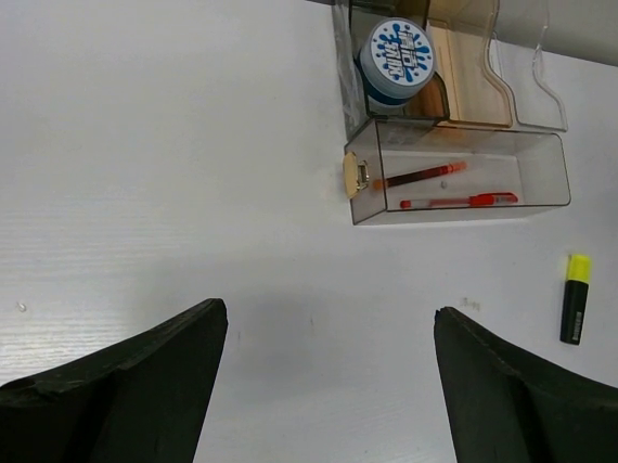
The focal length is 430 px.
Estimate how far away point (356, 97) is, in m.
0.377
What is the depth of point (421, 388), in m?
0.413
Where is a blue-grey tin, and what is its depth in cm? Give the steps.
Position in the image: (400, 55)
Opposite edges: (366, 89), (424, 31)
Size in the image = √((424 − 366)² + (89 − 31)²) = 82 px
Physical size ≈ 7.0 cm
Distance = focal length × physical size / size in the image = 430 × 7.0 / 82 = 36.7 cm
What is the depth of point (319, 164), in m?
0.401
